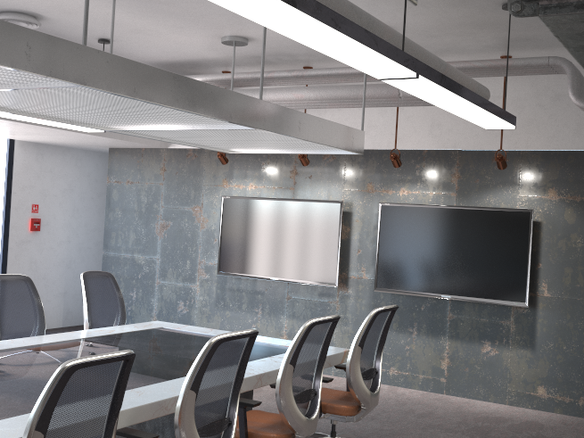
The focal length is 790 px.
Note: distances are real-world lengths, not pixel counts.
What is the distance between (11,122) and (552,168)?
17.9ft

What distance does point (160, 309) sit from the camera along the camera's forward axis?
33.1 feet

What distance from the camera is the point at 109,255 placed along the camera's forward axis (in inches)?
415

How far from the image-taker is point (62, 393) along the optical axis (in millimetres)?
2990

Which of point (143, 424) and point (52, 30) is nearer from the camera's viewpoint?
point (143, 424)

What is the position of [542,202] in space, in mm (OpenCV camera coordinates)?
(2457, -166, 7816)

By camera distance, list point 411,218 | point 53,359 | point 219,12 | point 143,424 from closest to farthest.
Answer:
point 53,359 < point 143,424 < point 219,12 < point 411,218

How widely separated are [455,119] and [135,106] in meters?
4.55

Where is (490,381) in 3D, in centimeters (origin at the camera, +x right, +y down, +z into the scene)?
(200, 163, 802)

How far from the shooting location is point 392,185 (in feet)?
28.2

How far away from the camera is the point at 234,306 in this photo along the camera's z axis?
31.3 feet

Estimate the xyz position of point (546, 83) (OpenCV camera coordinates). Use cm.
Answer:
(251, -133, 783)

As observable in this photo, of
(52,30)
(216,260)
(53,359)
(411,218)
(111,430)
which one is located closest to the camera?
(111,430)

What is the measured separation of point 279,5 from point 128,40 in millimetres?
5177

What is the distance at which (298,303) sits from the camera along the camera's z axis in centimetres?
911

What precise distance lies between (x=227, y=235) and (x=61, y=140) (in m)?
2.45

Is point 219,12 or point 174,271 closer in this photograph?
point 219,12

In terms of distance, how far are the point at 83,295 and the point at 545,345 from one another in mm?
4411

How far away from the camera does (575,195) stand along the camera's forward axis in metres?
7.67

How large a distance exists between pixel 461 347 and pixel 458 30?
3317mm

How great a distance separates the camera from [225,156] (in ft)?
29.3

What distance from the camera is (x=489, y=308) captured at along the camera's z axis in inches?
317

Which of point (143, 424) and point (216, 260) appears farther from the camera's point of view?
point (216, 260)
